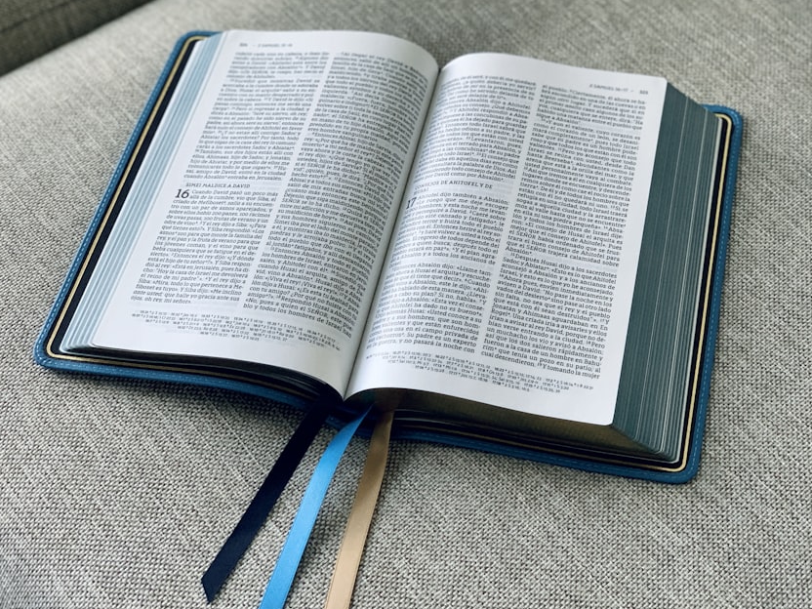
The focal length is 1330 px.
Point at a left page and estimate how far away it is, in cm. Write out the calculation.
Position in the image: (263, 204)
Edges: (155, 353), (384, 37)
Apparent size = √((384 − 155)² + (353 − 37)²) = 390 px
Physical size ≈ 18.6 cm
Depth = focal length × physical size / apparent size = 1330 × 18.6 / 390 = 63.4 cm
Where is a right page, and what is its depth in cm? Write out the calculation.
Position in the image: (519, 239)
Edges: (472, 400), (569, 66)
Apparent size = √((569 − 472)² + (400 − 66)²) = 348 px
Physical size ≈ 16.2 cm
Depth = focal length × physical size / apparent size = 1330 × 16.2 / 348 = 61.9 cm
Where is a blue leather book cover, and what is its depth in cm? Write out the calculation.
Position in the image: (415, 432)
Edges: (73, 271), (712, 354)
Apparent size = √((712 − 73)² + (354 − 271)²) = 644 px
Physical size ≈ 30.2 cm
Depth = focal length × physical size / apparent size = 1330 × 30.2 / 644 = 62.4 cm
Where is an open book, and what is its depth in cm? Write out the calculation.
Position in the image: (417, 246)
Edges: (100, 207), (719, 280)
Apparent size = √((719 − 100)² + (280 − 207)²) = 623 px
Physical size ≈ 29.3 cm
Depth = focal length × physical size / apparent size = 1330 × 29.3 / 623 = 62.6 cm
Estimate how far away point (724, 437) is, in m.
0.598
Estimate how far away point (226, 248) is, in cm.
62.0
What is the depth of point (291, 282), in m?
0.605
